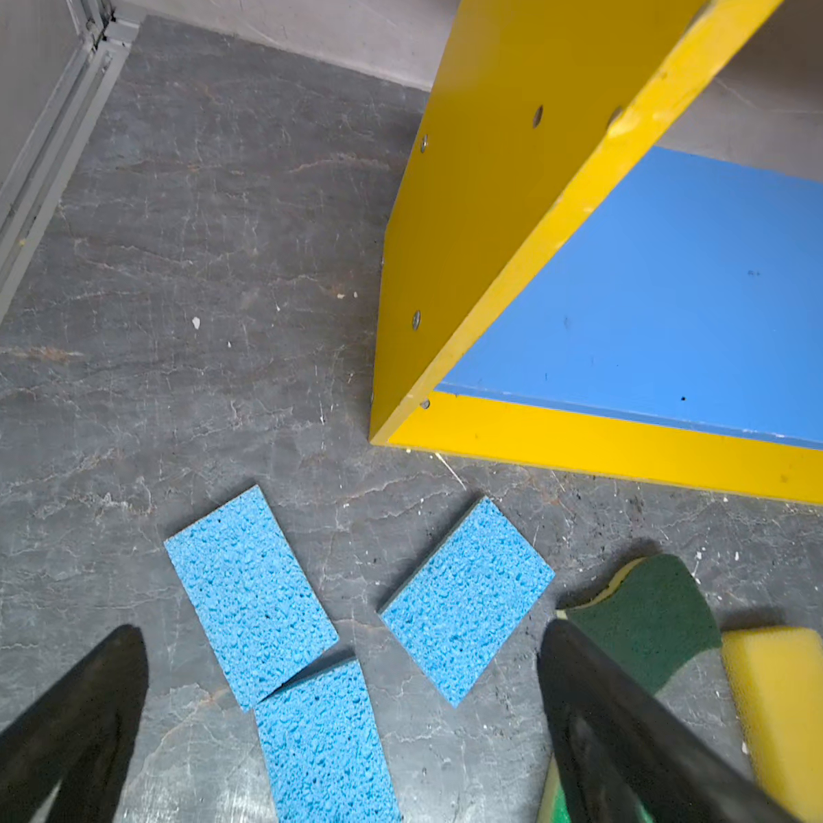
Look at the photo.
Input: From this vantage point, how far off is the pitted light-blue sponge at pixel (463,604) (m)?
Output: The depth is 0.340 m.
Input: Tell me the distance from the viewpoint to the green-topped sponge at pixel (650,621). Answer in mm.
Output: 347 mm.
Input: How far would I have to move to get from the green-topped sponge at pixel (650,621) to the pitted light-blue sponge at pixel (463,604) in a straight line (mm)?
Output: About 144 mm, straight-line.
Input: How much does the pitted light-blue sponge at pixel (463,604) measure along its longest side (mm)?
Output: 119 mm.
